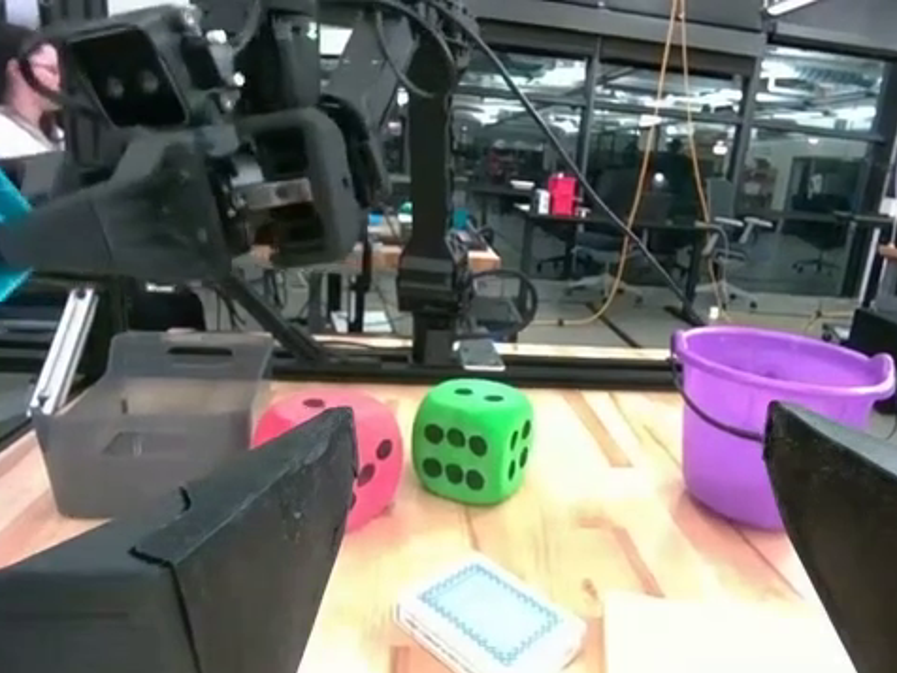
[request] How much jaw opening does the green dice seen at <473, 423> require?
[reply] 9.3 centimetres
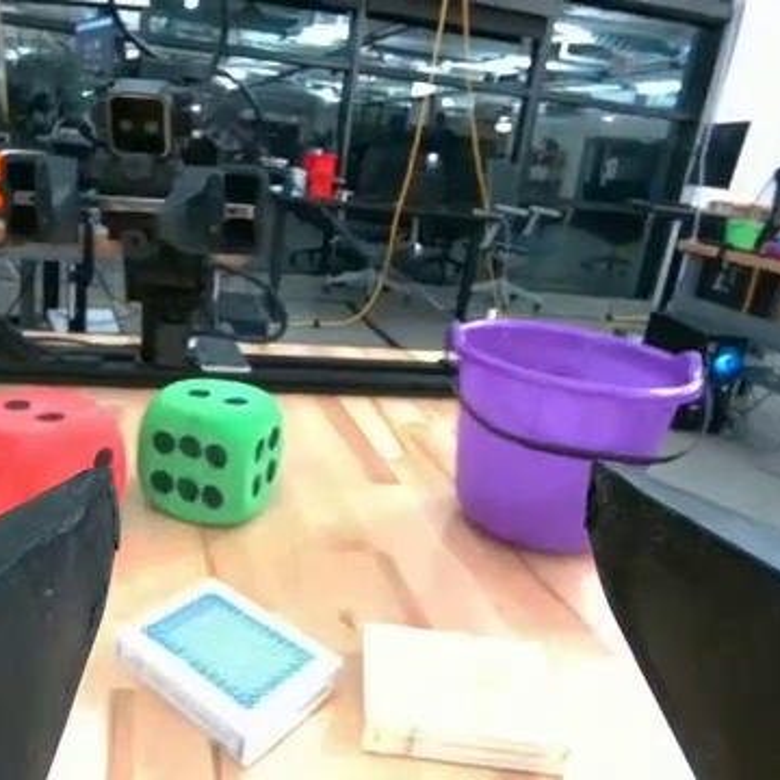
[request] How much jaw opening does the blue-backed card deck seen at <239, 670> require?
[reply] 6.5 centimetres
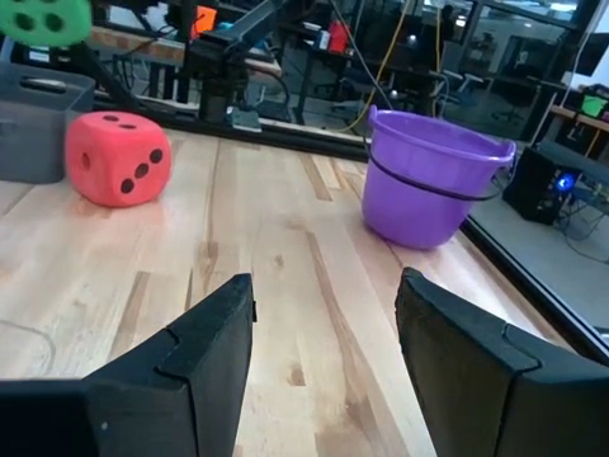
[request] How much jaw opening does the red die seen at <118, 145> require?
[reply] 10.4 centimetres
